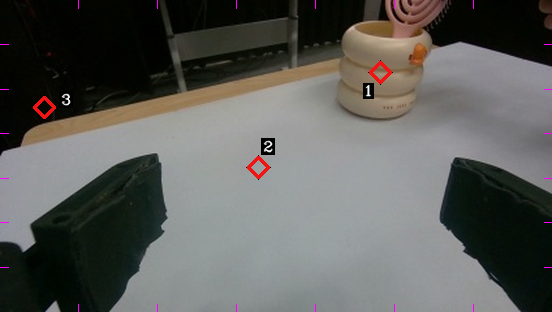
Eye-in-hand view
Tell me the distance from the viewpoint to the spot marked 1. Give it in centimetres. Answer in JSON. {"result_cm": 32.1}
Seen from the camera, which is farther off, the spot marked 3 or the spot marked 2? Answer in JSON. {"result": "spot marked 3"}
